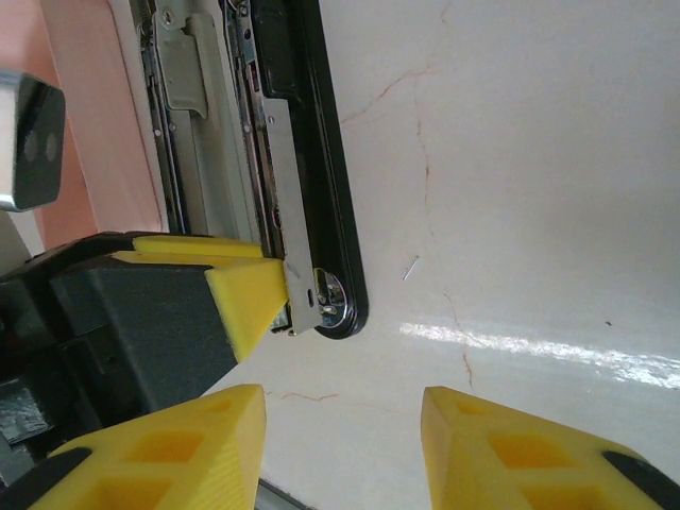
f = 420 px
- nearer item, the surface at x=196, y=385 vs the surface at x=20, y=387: The surface at x=20, y=387.
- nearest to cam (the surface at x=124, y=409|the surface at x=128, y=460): The surface at x=128, y=460.
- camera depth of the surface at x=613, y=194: 11.7 centimetres.
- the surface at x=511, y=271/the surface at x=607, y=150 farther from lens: The surface at x=511, y=271.
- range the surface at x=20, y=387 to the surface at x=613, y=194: 17.3 centimetres.
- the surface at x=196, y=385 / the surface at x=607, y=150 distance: 14.6 centimetres.
